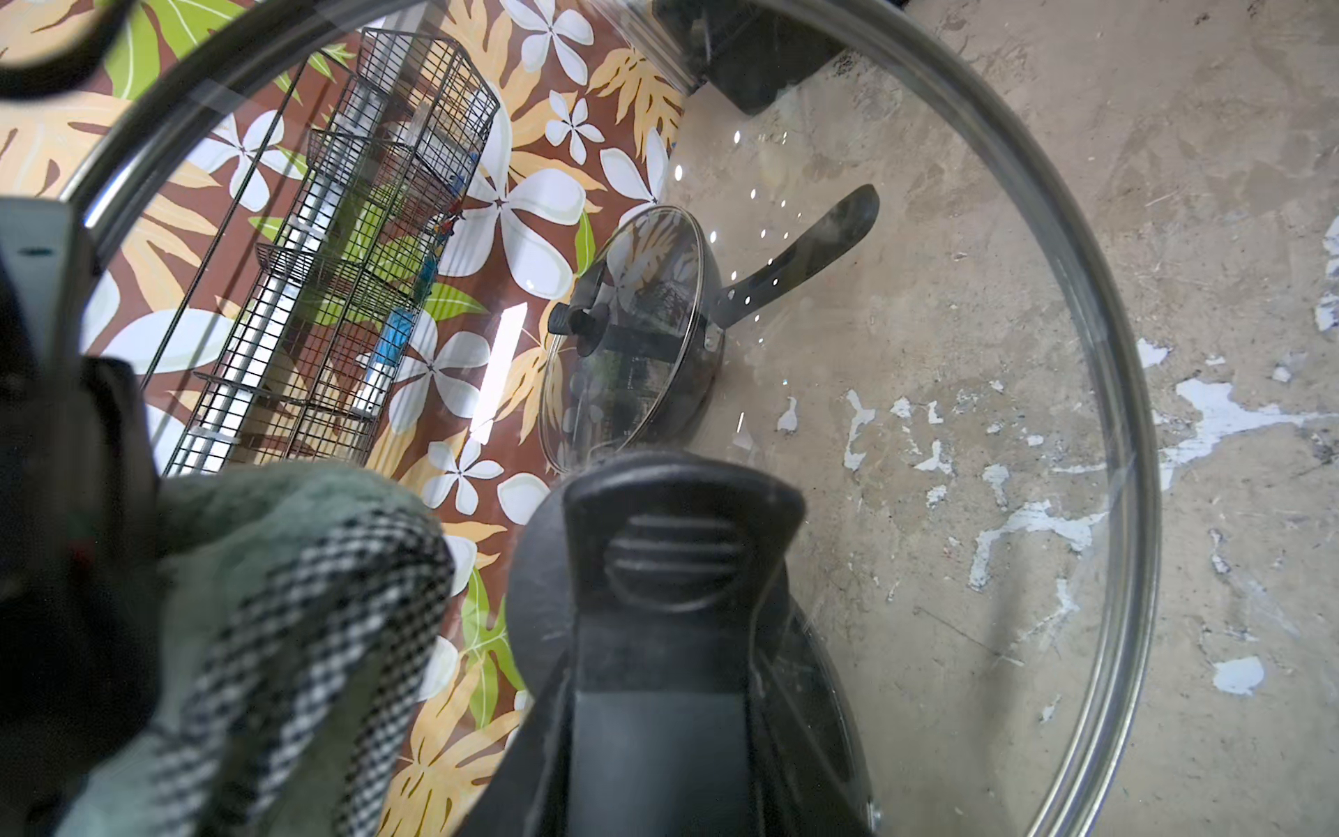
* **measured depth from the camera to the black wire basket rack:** 50.3 centimetres
